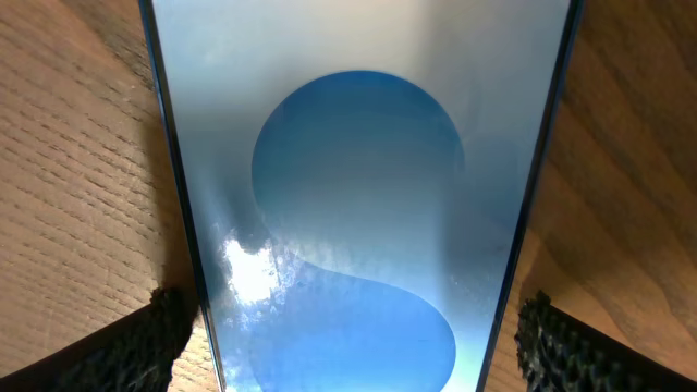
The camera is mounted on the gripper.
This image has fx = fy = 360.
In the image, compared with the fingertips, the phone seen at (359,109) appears higher.
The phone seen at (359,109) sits 6cm from the gripper's fingertips.
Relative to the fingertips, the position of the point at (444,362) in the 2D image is lower.
